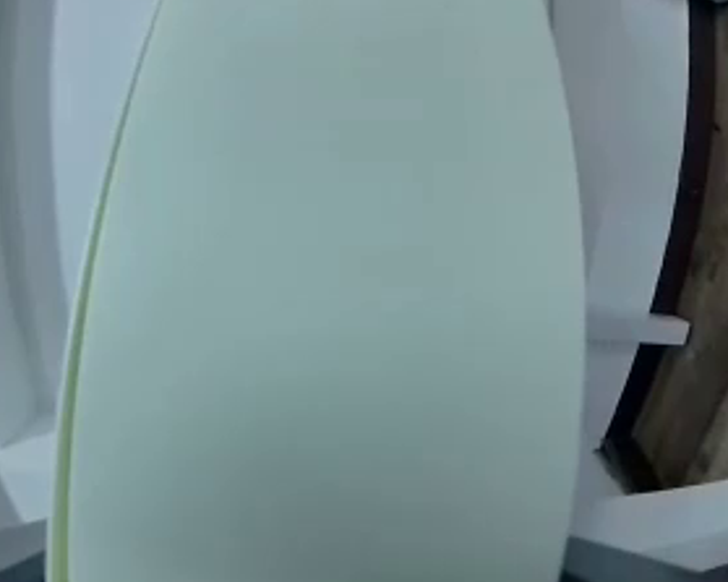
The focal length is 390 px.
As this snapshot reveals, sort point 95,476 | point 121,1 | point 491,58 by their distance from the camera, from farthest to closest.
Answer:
1. point 121,1
2. point 491,58
3. point 95,476

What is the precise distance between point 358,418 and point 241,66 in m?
0.074

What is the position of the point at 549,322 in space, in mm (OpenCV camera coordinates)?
(34, 5, 70)

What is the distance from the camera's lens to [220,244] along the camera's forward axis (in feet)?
0.213

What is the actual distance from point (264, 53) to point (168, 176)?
0.035 meters

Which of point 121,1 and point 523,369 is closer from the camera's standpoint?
point 523,369

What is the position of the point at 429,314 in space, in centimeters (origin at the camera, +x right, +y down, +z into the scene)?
(1.1, 0.4, 6.7)

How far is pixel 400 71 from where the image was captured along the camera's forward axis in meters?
0.080

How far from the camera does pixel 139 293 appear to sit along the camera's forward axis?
0.061 meters

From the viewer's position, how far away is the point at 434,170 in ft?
0.244

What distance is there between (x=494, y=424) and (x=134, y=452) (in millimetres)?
61

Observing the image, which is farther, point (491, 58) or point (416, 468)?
point (491, 58)

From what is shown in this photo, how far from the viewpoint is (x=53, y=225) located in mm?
641

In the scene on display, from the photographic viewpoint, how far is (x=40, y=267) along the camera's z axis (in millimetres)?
663

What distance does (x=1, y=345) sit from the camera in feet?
2.033

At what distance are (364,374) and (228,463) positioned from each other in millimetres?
26

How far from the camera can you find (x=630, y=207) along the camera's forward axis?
631 mm

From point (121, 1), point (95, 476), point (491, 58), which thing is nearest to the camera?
point (95, 476)

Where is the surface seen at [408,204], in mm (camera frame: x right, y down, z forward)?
(8, -16, 72)

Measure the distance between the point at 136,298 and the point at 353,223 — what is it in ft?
0.131

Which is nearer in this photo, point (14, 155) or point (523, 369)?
point (523, 369)

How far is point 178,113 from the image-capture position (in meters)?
0.070
